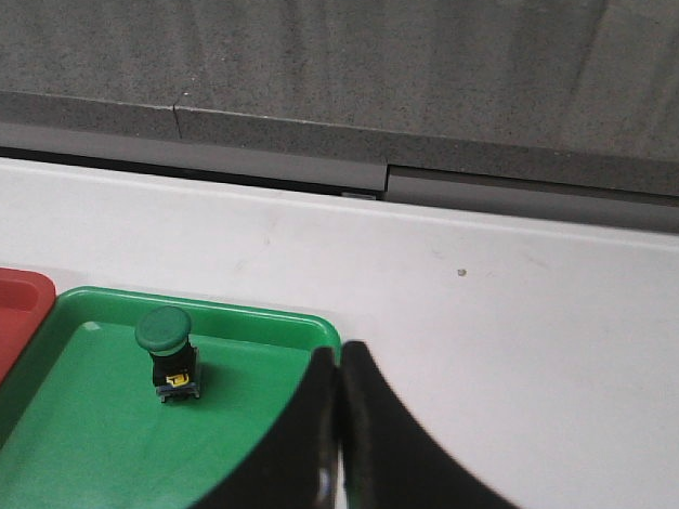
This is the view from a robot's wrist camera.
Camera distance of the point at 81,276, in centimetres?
51.3 centimetres

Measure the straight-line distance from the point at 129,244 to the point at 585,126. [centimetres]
47.6 centimetres

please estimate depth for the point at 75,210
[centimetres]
57.8 centimetres

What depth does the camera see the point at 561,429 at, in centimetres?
41.8 centimetres

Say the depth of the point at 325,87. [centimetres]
58.2 centimetres

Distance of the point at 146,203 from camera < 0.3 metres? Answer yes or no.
No

